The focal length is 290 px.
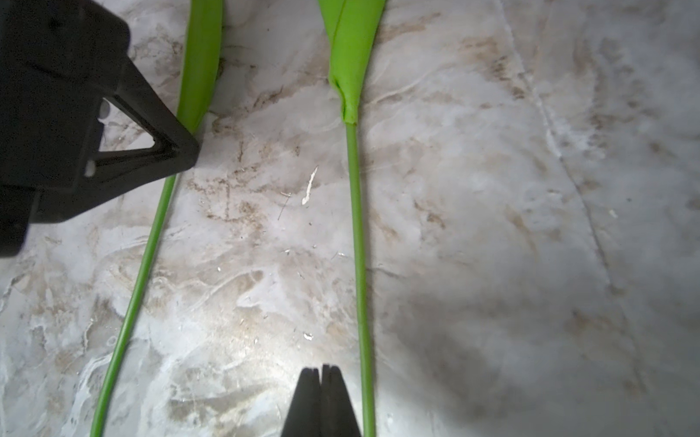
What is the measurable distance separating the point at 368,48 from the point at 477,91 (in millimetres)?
51

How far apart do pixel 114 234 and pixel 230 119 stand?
10.2 cm

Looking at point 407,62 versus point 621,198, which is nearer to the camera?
point 621,198

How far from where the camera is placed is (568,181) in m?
0.121

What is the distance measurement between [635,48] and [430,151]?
7.9 centimetres

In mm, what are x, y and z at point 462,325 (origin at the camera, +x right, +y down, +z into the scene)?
(45, 41, 123)

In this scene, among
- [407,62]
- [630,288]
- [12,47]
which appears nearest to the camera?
[12,47]

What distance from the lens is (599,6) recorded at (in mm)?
124

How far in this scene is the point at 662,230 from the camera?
113 mm

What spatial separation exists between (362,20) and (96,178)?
127mm

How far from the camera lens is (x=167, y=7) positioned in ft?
0.582

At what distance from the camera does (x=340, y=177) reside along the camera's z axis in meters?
0.141

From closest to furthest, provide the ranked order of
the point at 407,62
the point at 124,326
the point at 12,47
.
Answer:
the point at 12,47
the point at 407,62
the point at 124,326

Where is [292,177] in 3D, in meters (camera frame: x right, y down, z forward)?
(-0.030, -0.019, 0.146)

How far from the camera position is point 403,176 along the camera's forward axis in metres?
0.134

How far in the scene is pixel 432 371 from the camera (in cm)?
12.4

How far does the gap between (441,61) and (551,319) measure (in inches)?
4.27

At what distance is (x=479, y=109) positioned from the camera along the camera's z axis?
0.427 ft

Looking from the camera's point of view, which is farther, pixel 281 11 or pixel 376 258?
pixel 281 11

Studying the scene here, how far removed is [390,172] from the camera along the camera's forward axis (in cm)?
13.6

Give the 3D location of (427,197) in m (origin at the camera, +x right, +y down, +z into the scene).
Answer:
(0.033, -0.008, 0.131)

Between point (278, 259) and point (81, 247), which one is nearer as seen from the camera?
point (278, 259)

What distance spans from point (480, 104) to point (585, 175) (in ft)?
0.151
